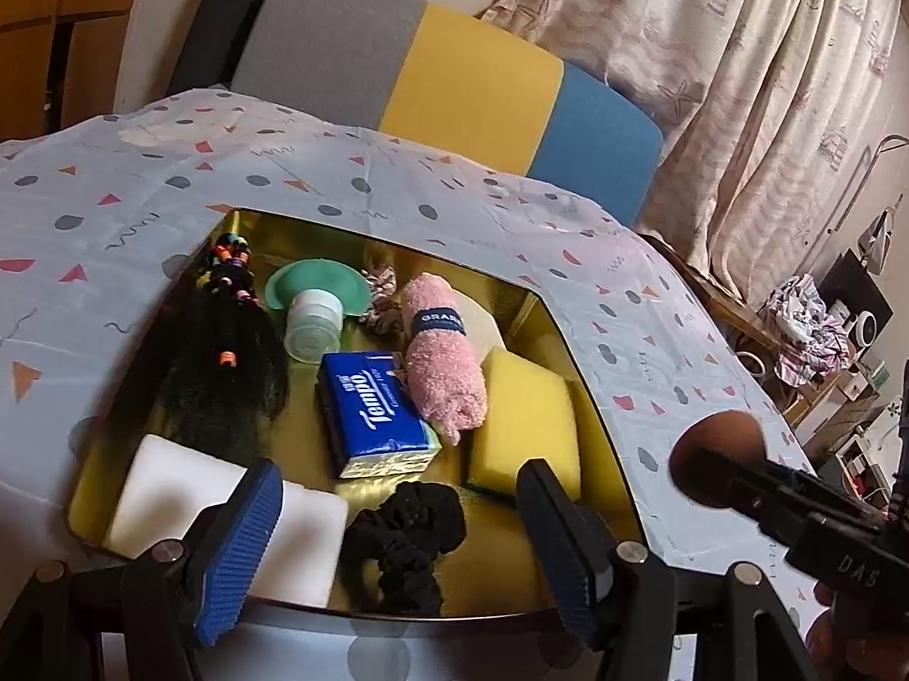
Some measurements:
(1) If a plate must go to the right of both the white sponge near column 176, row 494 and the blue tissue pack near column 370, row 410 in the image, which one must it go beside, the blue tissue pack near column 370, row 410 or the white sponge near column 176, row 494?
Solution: the blue tissue pack
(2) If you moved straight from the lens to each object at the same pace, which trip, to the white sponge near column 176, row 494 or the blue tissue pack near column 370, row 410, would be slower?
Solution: the blue tissue pack
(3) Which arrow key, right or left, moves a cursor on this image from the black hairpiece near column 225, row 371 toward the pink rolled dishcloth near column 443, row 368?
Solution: right
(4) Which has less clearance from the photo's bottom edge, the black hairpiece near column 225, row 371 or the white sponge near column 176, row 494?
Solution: the white sponge
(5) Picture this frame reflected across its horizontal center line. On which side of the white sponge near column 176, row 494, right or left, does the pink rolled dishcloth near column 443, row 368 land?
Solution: right
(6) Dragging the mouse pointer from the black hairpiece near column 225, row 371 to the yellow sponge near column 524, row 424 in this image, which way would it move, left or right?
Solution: right
